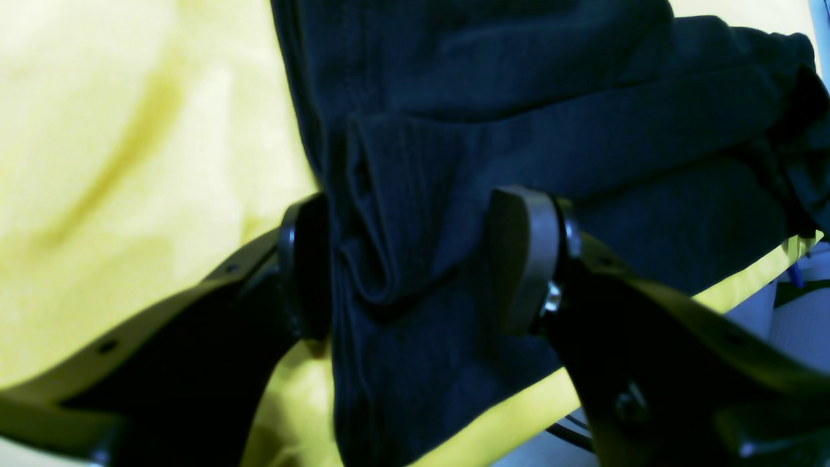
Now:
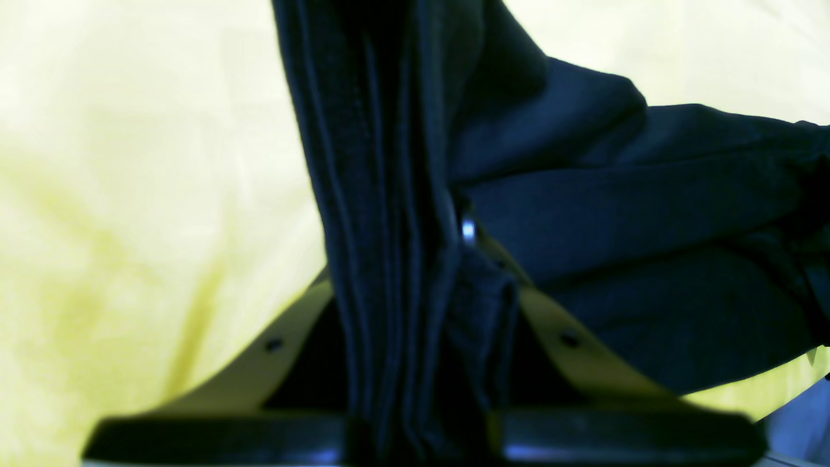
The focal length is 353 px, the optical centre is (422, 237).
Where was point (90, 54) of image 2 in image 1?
out of view
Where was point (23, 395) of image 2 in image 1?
out of view
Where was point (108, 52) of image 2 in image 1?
out of view
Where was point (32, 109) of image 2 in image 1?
out of view
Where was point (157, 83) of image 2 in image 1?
out of view
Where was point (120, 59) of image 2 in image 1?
out of view
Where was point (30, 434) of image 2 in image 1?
out of view
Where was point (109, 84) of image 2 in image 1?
out of view
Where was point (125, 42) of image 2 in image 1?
out of view
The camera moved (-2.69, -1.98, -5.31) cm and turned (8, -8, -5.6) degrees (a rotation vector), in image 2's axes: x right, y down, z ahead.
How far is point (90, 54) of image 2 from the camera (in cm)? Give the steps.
In image 1: out of view, so can't triangulate
Estimated depth ≈ 12.9 cm
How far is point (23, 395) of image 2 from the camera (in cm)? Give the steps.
In image 1: out of view, so can't triangulate
Estimated depth ≈ 12.1 cm
